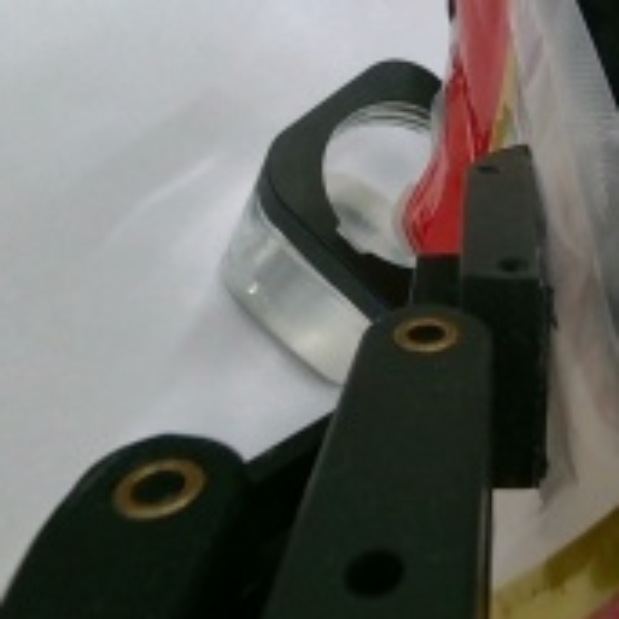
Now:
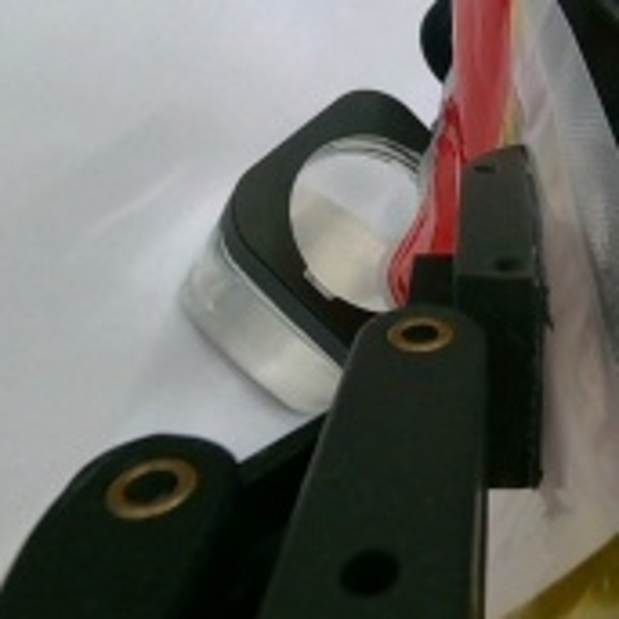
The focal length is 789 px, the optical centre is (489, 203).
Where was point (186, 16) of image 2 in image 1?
[226, 9]
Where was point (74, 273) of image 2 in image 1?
[120, 248]
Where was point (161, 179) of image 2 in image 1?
[202, 161]
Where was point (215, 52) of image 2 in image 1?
[254, 43]
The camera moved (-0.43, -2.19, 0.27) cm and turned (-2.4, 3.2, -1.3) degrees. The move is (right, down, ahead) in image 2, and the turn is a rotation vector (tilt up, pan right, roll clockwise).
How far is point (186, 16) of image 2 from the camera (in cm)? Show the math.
Same point in image 1: (226, 9)
Lens distortion: small
Corrected for the turn = (226, 9) rotated by (2.4, -3.2, 1.3) degrees = (178, -37)
Parallax in y = -37 − 16 = -53 px
Pixels from centre = -37 − 203 = -240 px
Depth = (focal length × move down − pixels from centre × move ahead) ÷ parallax = (789 × (-2.19) − (-240) × 0.27) ÷ (-53) = (-1727.91 − (-64.8)) ÷ (-53) = -1663.11 ÷ (-53) = 31.4 cm
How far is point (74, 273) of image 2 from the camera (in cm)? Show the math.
Same point in image 1: (120, 248)
Lens distortion: small
Corrected for the turn = (120, 248) rotated by (2.4, -3.2, 1.3) degrees = (65, 207)
Parallax in y = 207 − 273 = -66 px
Pixels from centre = 207 − 203 = 4 px
Depth = (focal length × move down − pixels from centre × move ahead) ÷ parallax = (789 × (-2.19) − 4 × 0.27) ÷ (-66) = (-1727.91 − 1.08) ÷ (-66) = -1728.99 ÷ (-66) = 26.2 cm
